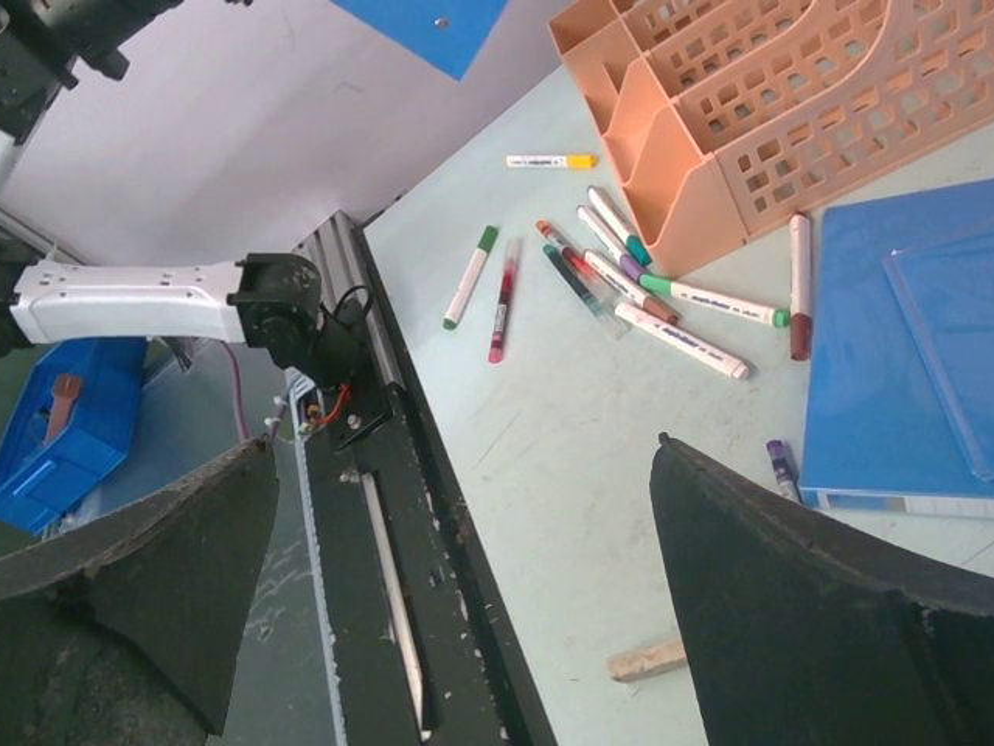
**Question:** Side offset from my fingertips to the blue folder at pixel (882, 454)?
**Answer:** 22.4 cm to the right

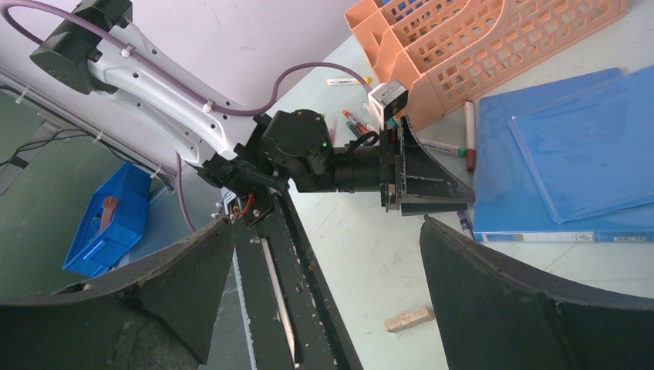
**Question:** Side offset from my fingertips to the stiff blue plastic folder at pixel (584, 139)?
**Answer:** 29.5 cm to the right

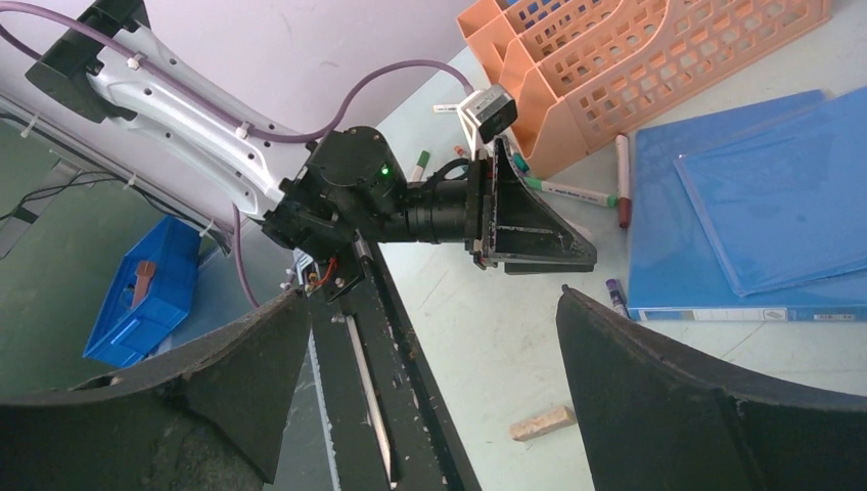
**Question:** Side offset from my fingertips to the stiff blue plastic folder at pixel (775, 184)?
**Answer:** 28.6 cm to the right

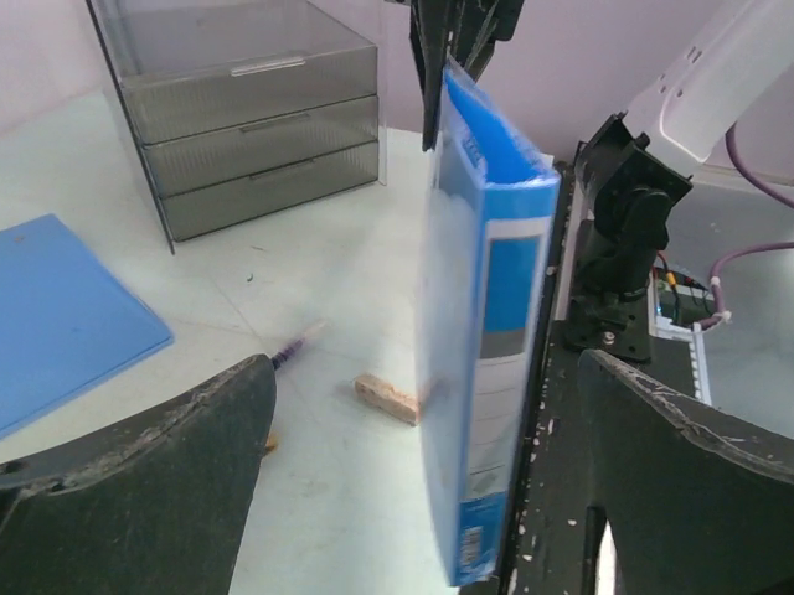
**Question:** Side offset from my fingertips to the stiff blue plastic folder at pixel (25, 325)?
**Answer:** 32.9 cm to the left

